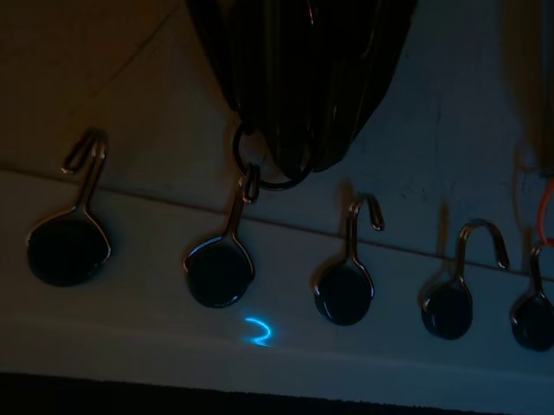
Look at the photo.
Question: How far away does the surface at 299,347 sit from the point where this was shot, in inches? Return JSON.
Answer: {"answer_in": 4.5}

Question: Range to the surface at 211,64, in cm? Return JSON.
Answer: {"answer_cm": 9.4}

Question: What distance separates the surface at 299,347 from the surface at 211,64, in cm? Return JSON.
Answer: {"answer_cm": 9.2}

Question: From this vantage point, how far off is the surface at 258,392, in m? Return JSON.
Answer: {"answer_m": 0.112}

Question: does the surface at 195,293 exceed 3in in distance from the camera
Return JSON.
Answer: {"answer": true}

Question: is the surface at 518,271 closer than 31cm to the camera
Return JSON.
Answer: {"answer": true}

